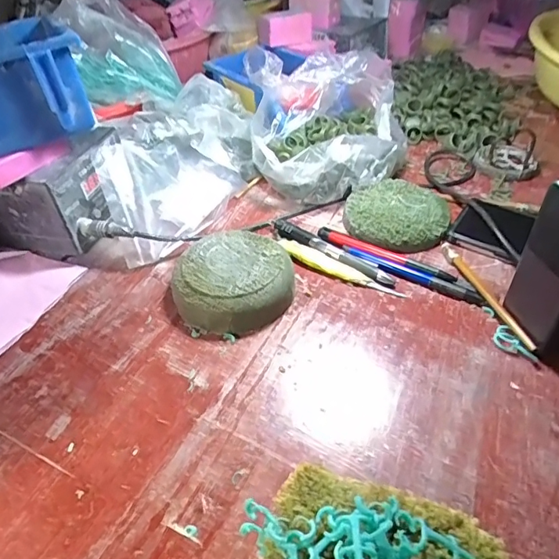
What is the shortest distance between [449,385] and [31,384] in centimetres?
31.8

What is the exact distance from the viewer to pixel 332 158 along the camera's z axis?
0.504m

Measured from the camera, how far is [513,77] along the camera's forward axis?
0.820 m

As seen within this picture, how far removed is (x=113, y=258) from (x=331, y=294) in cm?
22.3

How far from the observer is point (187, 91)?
0.629 m

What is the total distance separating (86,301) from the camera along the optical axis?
1.443ft

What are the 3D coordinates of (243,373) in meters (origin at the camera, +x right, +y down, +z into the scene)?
(-0.028, 0.073, 0.374)

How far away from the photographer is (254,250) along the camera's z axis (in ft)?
1.409

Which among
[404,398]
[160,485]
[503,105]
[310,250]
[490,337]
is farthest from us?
[503,105]

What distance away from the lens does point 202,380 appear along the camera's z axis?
1.212ft

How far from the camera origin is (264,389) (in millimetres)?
362

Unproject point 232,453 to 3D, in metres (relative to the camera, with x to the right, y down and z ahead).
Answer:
(-0.031, 0.118, 0.325)

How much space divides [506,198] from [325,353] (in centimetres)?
30.0

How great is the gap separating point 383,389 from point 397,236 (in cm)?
17.0

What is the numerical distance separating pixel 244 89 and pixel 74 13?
212mm

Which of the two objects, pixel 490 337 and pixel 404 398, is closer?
pixel 404 398

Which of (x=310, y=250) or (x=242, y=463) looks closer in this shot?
(x=242, y=463)

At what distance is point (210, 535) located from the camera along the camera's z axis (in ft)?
0.939

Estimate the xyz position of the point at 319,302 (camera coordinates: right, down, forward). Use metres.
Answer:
(0.036, 0.021, 0.428)

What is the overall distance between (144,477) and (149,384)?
7.4 cm

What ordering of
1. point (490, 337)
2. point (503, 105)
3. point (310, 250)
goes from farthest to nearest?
point (503, 105), point (310, 250), point (490, 337)

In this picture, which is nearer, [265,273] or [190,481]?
[190,481]

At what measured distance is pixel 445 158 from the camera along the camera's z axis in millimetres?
605
